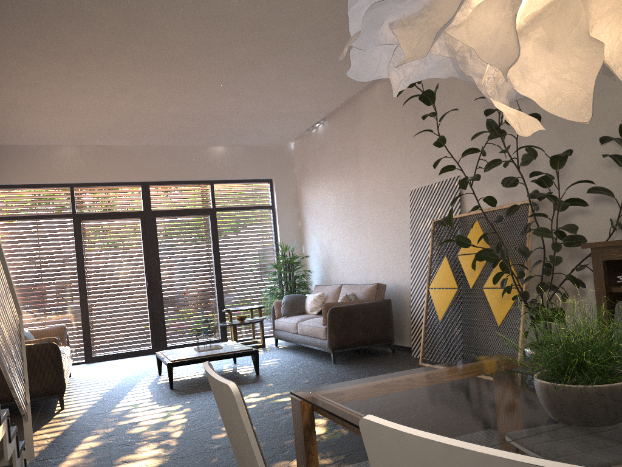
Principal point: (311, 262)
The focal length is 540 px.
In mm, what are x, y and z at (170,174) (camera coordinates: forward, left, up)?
(9190, 2392, 1518)

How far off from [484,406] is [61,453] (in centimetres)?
344

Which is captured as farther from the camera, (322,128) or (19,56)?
(322,128)

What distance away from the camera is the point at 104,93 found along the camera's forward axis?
624 centimetres

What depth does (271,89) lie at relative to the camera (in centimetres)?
664

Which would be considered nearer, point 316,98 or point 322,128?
point 316,98

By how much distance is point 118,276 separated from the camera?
29.4 feet

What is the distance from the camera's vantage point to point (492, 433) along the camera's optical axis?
1336mm

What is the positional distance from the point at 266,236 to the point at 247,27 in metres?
5.32

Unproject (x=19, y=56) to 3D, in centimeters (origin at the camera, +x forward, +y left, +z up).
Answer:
(508, 276, 195)

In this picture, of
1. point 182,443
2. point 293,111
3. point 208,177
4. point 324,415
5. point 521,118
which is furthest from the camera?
point 208,177

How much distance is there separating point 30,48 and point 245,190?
203 inches

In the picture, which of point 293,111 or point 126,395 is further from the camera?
point 293,111

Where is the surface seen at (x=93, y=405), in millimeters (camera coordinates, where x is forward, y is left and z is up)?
(5457, 2203, -1441)

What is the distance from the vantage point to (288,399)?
494 cm

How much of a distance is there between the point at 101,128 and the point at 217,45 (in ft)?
10.3

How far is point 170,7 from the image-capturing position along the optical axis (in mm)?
4434

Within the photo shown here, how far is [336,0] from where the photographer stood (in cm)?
458

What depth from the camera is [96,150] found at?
876cm

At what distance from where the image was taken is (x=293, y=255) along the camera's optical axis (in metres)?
9.12

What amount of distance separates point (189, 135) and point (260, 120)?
1.23 metres

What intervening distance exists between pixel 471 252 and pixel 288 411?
2.44m

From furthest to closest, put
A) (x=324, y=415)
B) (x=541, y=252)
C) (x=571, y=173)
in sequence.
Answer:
(x=541, y=252), (x=571, y=173), (x=324, y=415)
